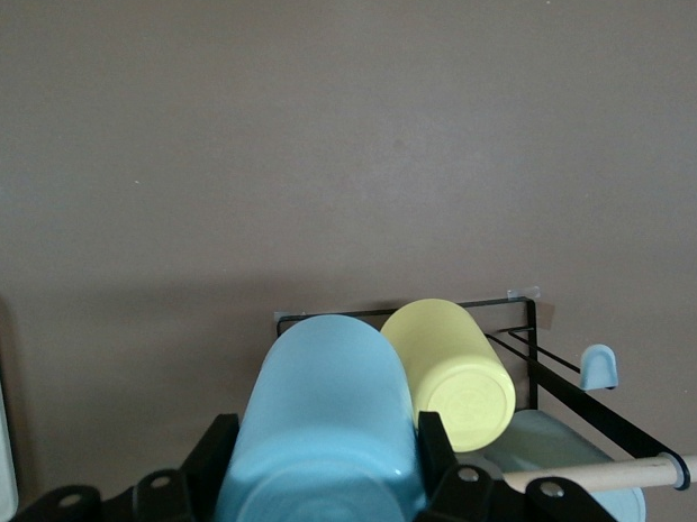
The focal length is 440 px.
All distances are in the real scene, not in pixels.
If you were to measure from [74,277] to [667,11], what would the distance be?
56.3 cm

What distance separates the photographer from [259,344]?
382 mm

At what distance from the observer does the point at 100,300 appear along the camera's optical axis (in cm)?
36.9

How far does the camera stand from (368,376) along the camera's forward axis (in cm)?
14.5

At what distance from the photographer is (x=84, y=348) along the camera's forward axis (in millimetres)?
372

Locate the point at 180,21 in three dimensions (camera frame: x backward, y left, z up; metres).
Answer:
(-0.353, 0.135, 0.193)

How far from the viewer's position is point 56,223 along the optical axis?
361 millimetres

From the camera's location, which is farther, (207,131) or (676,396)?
(676,396)

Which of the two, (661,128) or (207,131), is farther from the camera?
(661,128)

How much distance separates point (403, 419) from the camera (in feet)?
0.441

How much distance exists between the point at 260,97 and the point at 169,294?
0.183 m

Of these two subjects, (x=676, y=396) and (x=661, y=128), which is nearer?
(x=661, y=128)

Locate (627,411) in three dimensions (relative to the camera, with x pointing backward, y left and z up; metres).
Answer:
(-0.416, -0.274, -0.148)

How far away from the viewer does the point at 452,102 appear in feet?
1.233

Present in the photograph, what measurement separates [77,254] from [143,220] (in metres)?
0.062

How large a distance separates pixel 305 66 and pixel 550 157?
0.229 m

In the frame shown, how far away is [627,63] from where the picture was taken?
1.259 feet

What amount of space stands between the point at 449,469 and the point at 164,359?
0.324m

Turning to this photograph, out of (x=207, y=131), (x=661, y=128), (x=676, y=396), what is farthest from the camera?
(x=676, y=396)

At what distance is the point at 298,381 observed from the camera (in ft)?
0.469

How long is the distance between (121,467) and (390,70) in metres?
0.418

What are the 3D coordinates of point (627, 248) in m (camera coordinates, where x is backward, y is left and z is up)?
(-0.401, -0.262, 0.012)

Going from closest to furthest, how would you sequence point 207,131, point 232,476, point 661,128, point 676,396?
point 232,476 → point 207,131 → point 661,128 → point 676,396
